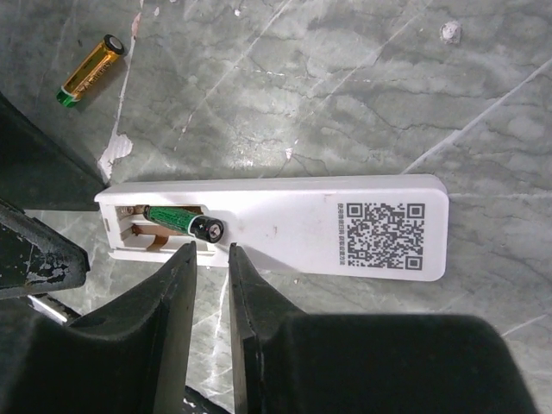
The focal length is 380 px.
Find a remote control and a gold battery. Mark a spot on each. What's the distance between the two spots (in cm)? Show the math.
Remote control: at (303, 228), depth: about 14.3 cm
Gold battery: at (90, 70), depth: about 16.9 cm
Offset across the image: about 11.5 cm
Depth offset = 16.9 - 14.3 = 2.6 cm
Total distance = sqrt(offset across the image^2 + depth offset^2) = sqrt(11.5^2 + 2.6^2) = 11.8 cm
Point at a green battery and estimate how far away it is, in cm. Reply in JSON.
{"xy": [177, 220], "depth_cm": 15.9}
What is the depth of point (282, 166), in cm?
15.9
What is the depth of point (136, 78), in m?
0.172
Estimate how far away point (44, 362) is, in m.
0.034
